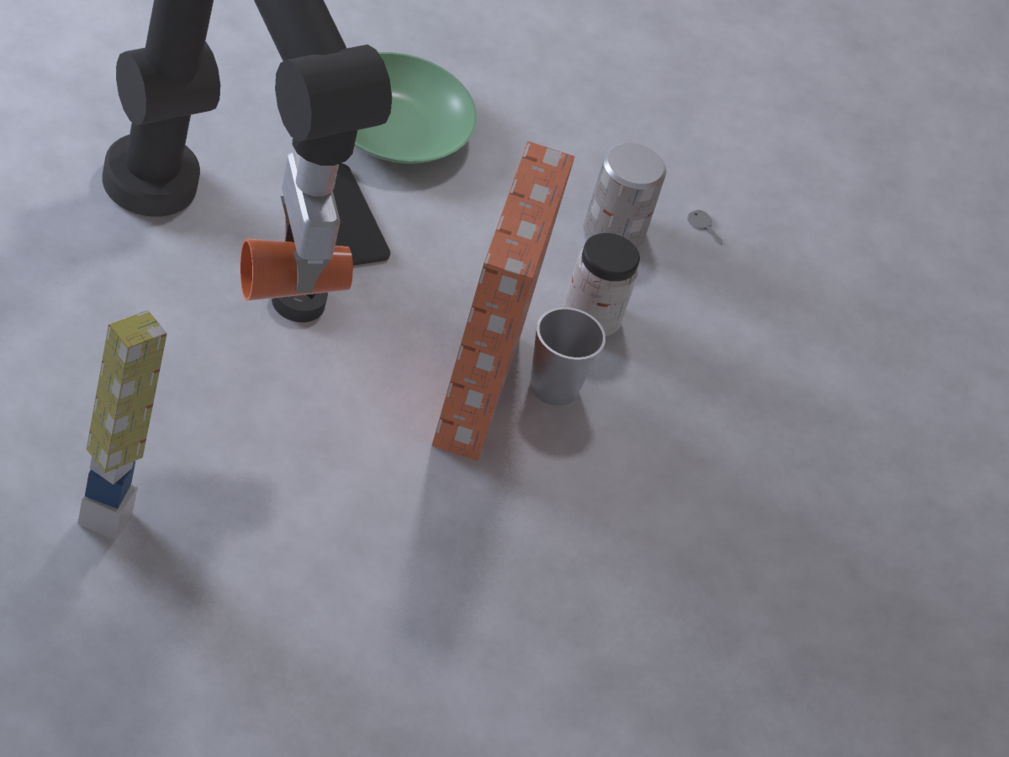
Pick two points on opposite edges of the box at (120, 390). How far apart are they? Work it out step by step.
Actual size ≈ 5.7 cm
Endpoints: (98, 386), (154, 396)
Apparent size = √((154 - 98)² + (396 - 386)²) = 57 px
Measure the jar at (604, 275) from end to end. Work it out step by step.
Actual size ≈ 9.5 cm
Endpoints: (591, 315), (618, 234)
Apparent size = √((618 - 591)² + (315 - 234)²) = 85 px
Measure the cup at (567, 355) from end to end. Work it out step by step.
Actual size ≈ 10.8 cm
Endpoints: (561, 405), (574, 308)
Apparent size = √((574 - 561)² + (405 - 308)²) = 98 px
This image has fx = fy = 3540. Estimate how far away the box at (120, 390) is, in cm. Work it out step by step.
Distance = focal length × actual size / apparent size = 3540 × 5.7 / 57 = 354.0 cm
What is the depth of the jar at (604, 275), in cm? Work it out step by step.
Distance = focal length × actual size / apparent size = 3540 × 9.5 / 85 = 395.6 cm
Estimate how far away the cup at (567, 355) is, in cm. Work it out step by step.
Distance = focal length × actual size / apparent size = 3540 × 10.8 / 98 = 390.1 cm
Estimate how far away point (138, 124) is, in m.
3.900
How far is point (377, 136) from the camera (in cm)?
415.8
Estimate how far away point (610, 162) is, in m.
4.052
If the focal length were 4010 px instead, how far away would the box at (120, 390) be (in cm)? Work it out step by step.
Distance = focal length × actual size / apparent size = 4010 × 5.7 / 57 = 401.0 cm
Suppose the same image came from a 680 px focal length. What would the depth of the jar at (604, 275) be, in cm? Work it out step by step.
Distance = focal length × actual size / apparent size = 680 × 9.5 / 85 = 76.0 cm
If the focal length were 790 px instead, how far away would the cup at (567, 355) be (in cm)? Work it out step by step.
Distance = focal length × actual size / apparent size = 790 × 10.8 / 98 = 87.1 cm
